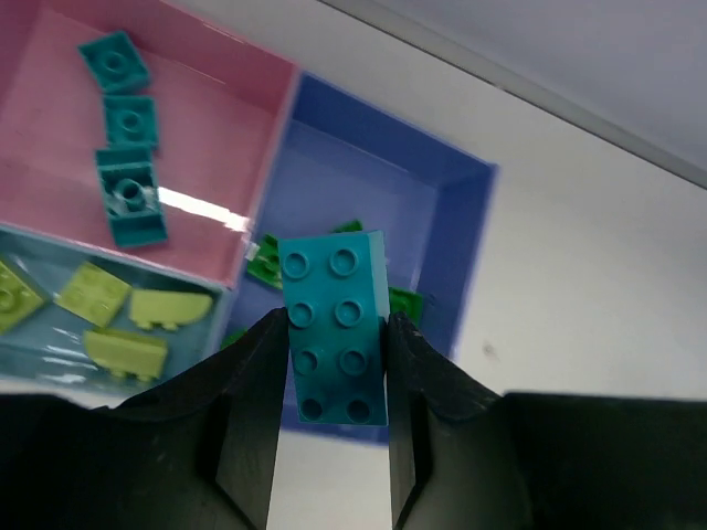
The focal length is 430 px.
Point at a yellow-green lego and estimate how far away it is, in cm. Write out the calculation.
Pixel: (94, 295)
Opposite edges: (69, 281), (118, 309)
Apparent size = √((118 − 69)² + (309 − 281)²) = 56 px
Real size ≈ 3.4 cm
Depth = focal length × real size ÷ apparent size = 430 × 3.4 ÷ 56 = 26.1 cm
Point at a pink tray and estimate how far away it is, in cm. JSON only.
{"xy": [222, 91], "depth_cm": 31.8}
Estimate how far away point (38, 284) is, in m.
0.27
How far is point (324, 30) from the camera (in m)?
0.36
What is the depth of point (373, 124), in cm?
31.6
